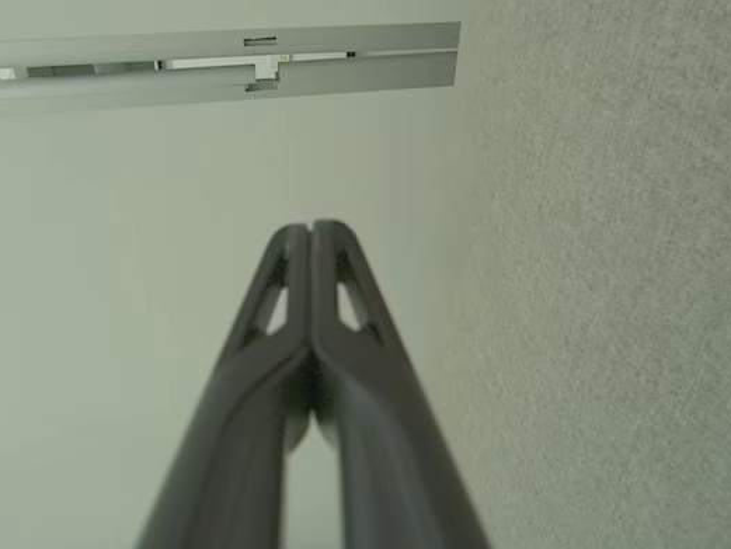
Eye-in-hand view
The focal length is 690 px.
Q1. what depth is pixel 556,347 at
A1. The camera's distance to pixel 556,347 comes out to 12.1 inches.

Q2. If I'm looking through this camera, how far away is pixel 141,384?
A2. From the lens, pixel 141,384 is about 40.3 inches away.

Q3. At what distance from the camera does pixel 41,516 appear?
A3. Measured from the camera, pixel 41,516 is 46.5 inches away.

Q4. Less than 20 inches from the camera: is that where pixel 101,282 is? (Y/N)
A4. N

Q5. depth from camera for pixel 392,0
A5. The z-distance from the camera to pixel 392,0 is 28.3 inches.

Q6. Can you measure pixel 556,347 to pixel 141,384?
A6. The straight-line distance between pixel 556,347 and pixel 141,384 is 32.9 inches.

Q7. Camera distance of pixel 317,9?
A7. The range from the camera to pixel 317,9 is 28.0 inches.

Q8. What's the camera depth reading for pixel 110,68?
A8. Pixel 110,68 is at a depth of 28.6 inches.

